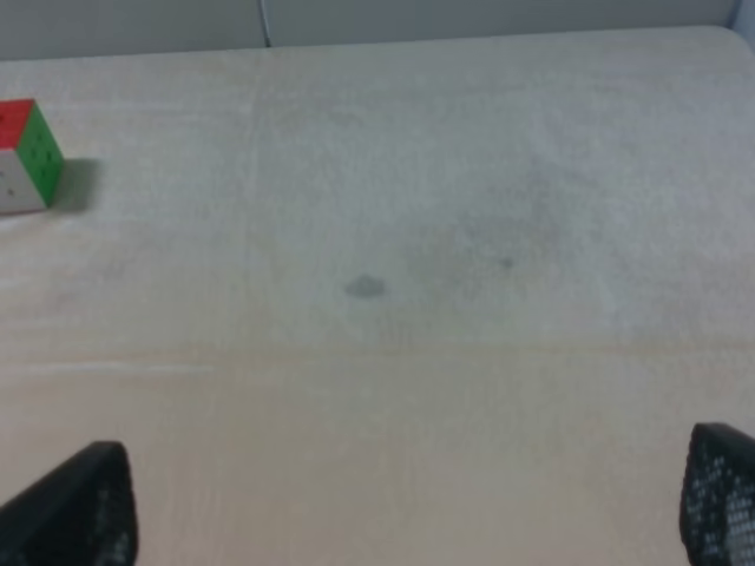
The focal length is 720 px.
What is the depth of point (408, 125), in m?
0.593
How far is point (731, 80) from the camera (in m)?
0.631
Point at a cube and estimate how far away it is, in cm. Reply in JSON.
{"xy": [26, 157], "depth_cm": 50.3}
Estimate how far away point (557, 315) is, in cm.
45.6
